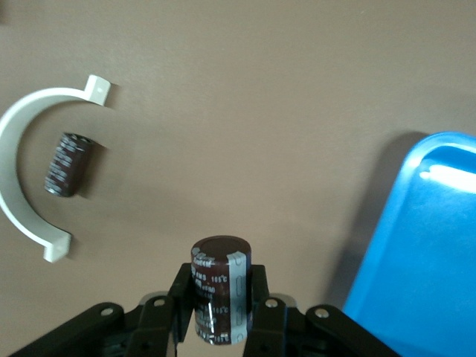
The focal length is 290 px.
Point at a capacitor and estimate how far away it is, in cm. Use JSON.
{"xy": [219, 289], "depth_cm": 13.0}
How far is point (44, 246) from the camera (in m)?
0.326
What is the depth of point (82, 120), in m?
0.303
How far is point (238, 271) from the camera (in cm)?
13.1
